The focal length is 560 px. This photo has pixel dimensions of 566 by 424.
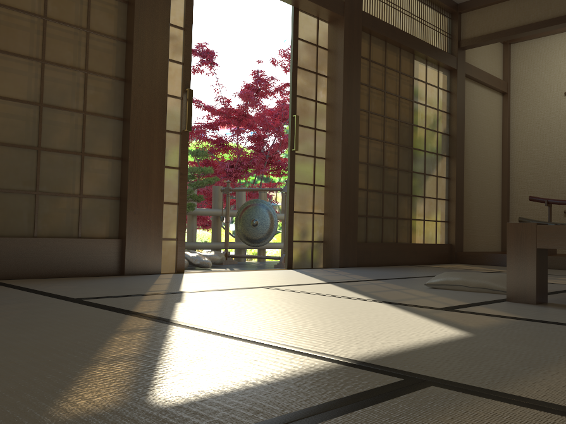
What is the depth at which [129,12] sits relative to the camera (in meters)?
3.55

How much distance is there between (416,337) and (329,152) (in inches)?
142

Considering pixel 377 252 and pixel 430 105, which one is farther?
pixel 430 105

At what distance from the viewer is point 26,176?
10.3 feet

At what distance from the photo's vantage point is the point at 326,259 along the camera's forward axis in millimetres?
4975

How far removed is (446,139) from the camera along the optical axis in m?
6.38

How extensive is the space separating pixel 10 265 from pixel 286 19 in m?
10.1

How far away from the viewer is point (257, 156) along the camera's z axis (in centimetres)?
871

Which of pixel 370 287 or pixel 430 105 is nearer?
pixel 370 287

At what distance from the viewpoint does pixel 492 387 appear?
102 centimetres

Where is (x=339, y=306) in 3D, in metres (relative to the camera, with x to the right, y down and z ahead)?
(0.22, 0.36, 2.17)

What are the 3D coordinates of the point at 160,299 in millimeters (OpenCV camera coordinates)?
(-486, 348, 2230)

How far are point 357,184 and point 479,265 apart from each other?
6.03ft

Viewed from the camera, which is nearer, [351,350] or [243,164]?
[351,350]

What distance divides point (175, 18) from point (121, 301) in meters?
2.48

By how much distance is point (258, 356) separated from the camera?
1.24 meters

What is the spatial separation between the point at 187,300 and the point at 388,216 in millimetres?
3640

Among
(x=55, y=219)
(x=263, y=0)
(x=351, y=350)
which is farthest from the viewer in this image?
(x=263, y=0)

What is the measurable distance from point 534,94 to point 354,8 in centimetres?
336

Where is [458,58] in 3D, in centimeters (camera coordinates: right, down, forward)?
(202, -177, 642)

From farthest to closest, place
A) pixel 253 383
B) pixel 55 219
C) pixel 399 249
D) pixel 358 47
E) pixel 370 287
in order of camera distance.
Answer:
pixel 399 249 > pixel 358 47 > pixel 55 219 > pixel 370 287 > pixel 253 383

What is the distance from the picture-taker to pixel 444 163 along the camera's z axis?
6357mm

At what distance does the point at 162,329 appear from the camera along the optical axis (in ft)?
5.09
